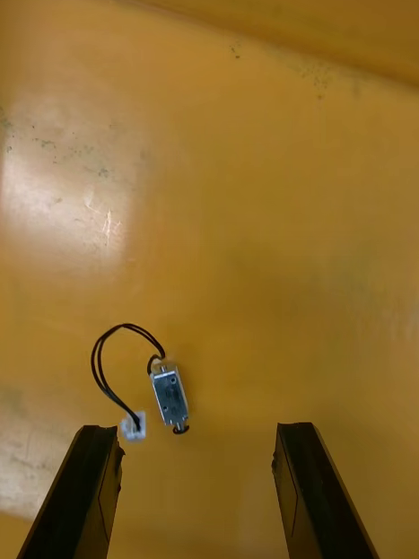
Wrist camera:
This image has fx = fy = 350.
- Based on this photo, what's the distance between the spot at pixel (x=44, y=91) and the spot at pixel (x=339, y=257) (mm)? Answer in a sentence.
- The direct distance between the spot at pixel (x=44, y=91) and the spot at pixel (x=339, y=257) works out to 138 millimeters.
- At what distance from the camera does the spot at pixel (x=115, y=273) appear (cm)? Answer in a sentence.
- The distance from the camera to the spot at pixel (x=115, y=273) is 14.3 centimeters.
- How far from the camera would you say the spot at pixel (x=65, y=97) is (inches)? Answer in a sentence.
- In this image, the depth of the spot at pixel (x=65, y=97) is roughly 5.4 inches.
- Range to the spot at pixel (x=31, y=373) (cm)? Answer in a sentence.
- In camera coordinates, the spot at pixel (x=31, y=373) has a depth of 14.3 centimeters.
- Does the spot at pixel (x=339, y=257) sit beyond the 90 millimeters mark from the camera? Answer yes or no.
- yes
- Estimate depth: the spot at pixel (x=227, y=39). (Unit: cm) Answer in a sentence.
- From the viewpoint of this photo, the spot at pixel (x=227, y=39) is 14.0 centimeters away.
